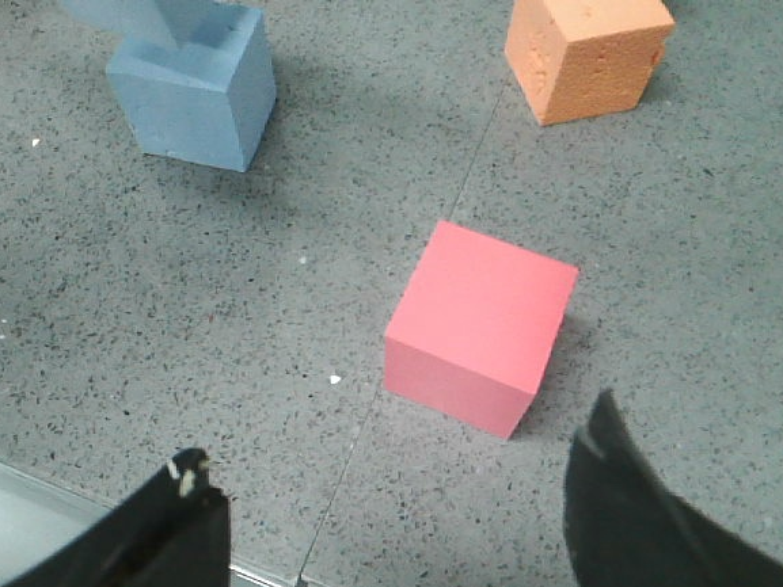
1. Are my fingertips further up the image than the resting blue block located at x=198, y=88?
Nope.
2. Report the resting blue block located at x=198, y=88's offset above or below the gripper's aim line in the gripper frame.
Move the gripper 5.7 cm up.
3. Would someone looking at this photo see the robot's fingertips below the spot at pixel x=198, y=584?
Nope.
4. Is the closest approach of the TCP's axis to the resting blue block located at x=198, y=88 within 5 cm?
Nope.
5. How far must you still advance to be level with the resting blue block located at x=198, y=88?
24.0 cm along the approach axis.
